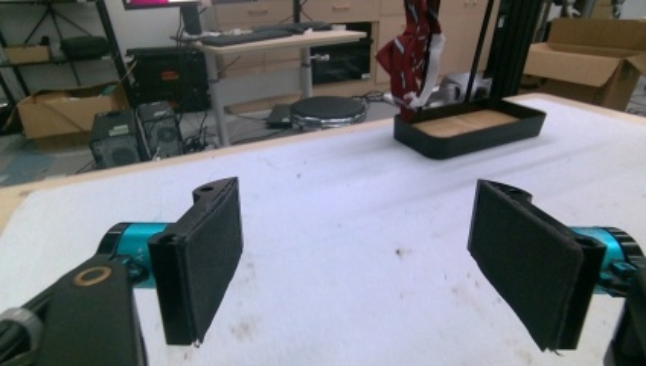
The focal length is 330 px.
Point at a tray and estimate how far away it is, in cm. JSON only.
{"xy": [488, 131], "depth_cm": 41.2}
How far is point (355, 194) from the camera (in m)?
0.34
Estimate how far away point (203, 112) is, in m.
2.65
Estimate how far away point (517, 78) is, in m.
1.36
